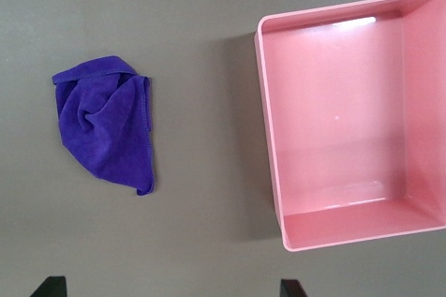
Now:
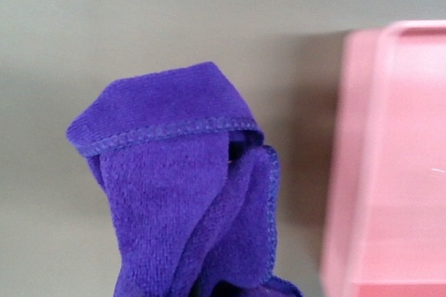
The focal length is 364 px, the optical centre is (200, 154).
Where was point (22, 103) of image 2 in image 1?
[48, 109]
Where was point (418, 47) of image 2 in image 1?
[302, 36]
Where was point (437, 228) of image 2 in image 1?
[349, 160]
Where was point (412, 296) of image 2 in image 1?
[342, 214]
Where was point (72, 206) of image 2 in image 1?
[87, 180]
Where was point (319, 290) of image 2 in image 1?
[277, 224]
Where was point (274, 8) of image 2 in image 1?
[204, 25]
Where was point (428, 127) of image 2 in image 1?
[323, 88]
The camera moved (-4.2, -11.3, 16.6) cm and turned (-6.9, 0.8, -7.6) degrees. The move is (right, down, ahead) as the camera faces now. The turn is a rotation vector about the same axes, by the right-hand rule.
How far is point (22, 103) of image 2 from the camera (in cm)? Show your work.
Match in image 1: (48, 109)
Lens distortion: small
With the camera's turn undone = (48, 109) rotated by (6.9, -0.8, 7.6) degrees = (48, 42)
Parallax in y = 42 - 103 = -61 px
Pixels from centre = 42 - 154 = -112 px
Depth = (focal length * move down - pixels from centre * move ahead) / parallax = (364 * (-11.3) - (-112) * 16.6) / (-61) = (-4113.2 - (-1859.2)) / (-61) = -2254 / (-61) = 37.0 cm
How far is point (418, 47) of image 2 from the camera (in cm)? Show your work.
Match in image 1: (302, 36)
Lens distortion: small
With the camera's turn undone = (302, 36) rotated by (6.9, -0.8, 7.6) degrees = (319, 1)
Parallax in x = 319 - 418 = -99 px
Pixels from centre = 319 - 200 = 119 px
Depth = (focal length * move right - pixels from centre * move ahead) / parallax = (364 * (-4.2) - 119 * 16.6) / (-99) = (-1528.8 - 1975.4) / (-99) = -3504.2 / (-99) = 35.4 cm
